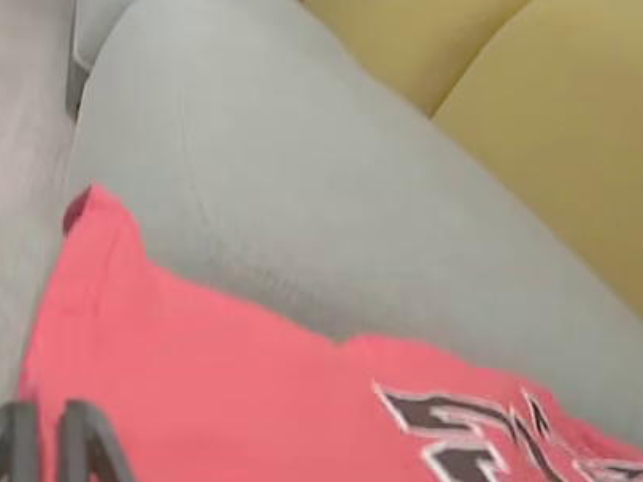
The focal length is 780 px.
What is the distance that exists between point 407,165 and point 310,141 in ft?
0.432

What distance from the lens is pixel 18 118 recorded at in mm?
1442

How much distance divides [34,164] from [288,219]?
0.883m

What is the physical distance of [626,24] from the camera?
1328 millimetres

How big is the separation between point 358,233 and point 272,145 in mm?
138

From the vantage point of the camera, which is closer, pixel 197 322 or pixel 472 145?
pixel 197 322

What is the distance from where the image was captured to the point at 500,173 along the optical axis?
1.367m

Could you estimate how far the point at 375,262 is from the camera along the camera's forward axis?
566mm

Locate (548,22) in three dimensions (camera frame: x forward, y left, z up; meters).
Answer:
(1.490, -0.340, 0.341)

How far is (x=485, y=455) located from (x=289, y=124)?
1.739ft

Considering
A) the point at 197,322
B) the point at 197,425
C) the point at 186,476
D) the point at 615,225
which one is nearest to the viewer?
the point at 186,476

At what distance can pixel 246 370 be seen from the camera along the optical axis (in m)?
0.224

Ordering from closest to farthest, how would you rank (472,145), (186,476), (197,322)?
(186,476) < (197,322) < (472,145)

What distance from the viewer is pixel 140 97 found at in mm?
849

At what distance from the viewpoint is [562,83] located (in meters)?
1.367

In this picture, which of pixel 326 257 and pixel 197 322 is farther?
pixel 326 257

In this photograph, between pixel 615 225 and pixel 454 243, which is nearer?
pixel 454 243

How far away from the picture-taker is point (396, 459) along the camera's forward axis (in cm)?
23.1

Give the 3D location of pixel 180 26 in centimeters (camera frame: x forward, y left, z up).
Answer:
(108.3, 18.5, 28.7)

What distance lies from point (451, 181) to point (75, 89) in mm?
1060

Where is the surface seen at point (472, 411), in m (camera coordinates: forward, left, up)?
(0.289, -0.049, -0.058)

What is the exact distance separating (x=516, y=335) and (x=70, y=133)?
3.757 feet

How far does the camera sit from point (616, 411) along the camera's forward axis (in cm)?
61.7
